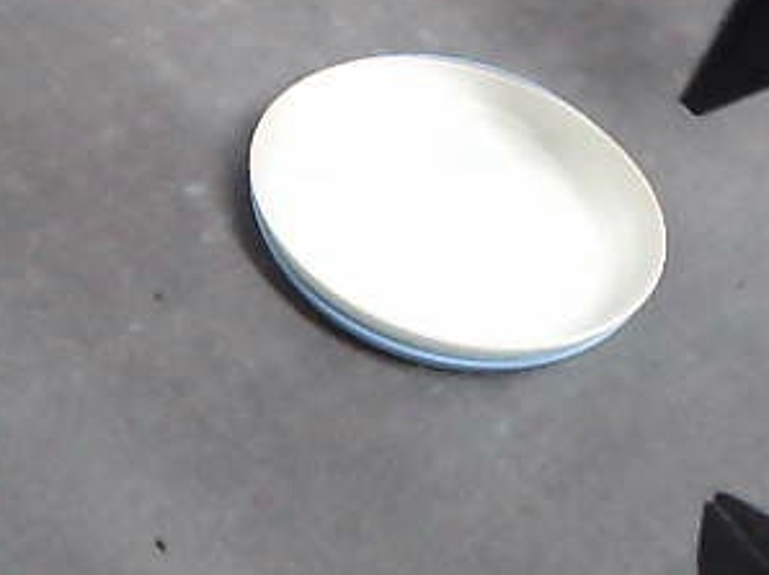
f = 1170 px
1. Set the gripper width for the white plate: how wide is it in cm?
20.1 cm
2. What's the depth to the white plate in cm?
58.4 cm
